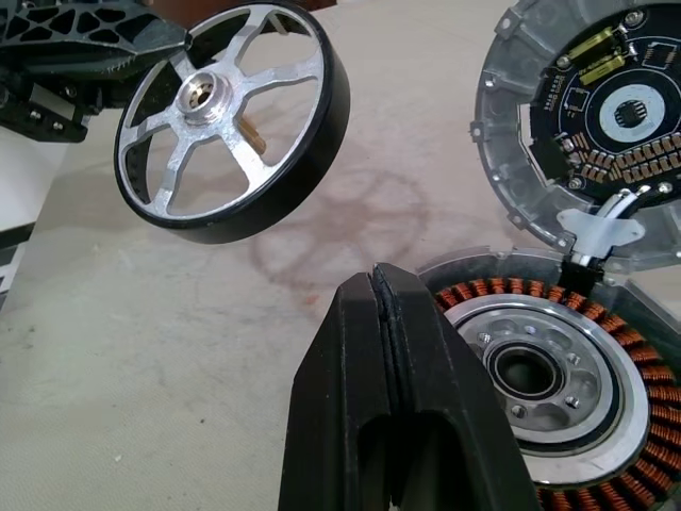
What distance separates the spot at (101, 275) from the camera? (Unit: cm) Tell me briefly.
21.0 centimetres.
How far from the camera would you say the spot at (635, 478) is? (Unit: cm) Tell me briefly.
10.0 centimetres, roughly.
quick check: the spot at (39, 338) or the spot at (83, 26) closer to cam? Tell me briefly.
Closer: the spot at (83, 26)
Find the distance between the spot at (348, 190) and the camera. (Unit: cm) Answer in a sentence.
Its depth is about 23.9 centimetres.
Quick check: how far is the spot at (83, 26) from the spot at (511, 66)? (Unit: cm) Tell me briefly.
Looks like 15.0 centimetres.
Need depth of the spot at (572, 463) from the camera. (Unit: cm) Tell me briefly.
About 10.1 centimetres.
